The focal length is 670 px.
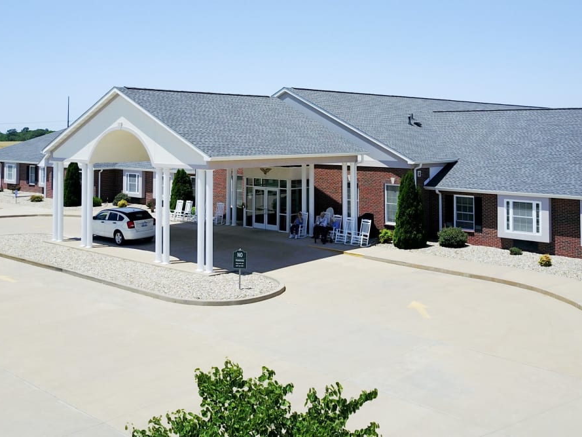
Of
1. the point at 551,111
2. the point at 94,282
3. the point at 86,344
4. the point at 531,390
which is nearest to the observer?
the point at 531,390

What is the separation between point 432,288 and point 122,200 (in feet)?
84.5

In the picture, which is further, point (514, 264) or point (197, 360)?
point (514, 264)

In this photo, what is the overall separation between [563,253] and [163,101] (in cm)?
1507

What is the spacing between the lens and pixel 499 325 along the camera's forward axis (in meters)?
15.8

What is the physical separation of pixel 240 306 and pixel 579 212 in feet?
41.3

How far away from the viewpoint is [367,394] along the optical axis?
6639 mm

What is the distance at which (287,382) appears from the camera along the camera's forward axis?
38.7ft

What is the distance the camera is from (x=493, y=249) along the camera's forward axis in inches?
990

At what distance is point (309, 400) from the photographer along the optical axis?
643 cm

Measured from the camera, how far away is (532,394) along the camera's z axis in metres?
11.4

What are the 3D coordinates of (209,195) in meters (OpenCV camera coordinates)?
(-2.53, -0.71, 20.87)

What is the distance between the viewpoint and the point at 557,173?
24424 millimetres

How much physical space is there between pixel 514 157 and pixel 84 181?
1710cm

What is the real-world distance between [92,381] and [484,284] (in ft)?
41.5

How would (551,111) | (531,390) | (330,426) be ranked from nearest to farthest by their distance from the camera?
(330,426), (531,390), (551,111)

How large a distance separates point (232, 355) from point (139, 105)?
11901 millimetres

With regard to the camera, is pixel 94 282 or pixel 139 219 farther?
pixel 139 219

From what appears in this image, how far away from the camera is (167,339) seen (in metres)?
14.5

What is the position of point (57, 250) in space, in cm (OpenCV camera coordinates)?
(-882, 121, 2534)

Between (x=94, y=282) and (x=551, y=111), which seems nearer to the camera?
(x=94, y=282)

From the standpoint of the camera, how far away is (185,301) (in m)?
17.7

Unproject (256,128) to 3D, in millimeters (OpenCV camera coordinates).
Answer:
(-1309, -3406, 25277)
